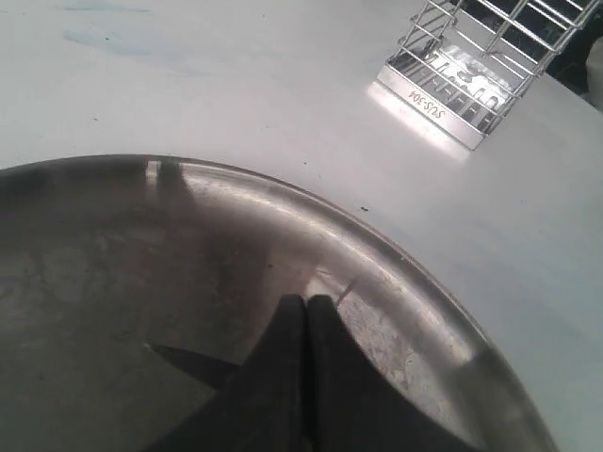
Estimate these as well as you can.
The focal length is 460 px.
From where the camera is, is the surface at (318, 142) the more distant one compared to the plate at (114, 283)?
Yep
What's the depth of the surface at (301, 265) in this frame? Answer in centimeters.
20.5
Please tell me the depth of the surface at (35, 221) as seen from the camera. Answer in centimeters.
16.3
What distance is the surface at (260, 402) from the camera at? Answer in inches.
2.8
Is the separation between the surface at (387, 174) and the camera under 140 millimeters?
Nope
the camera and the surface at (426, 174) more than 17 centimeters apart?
Yep
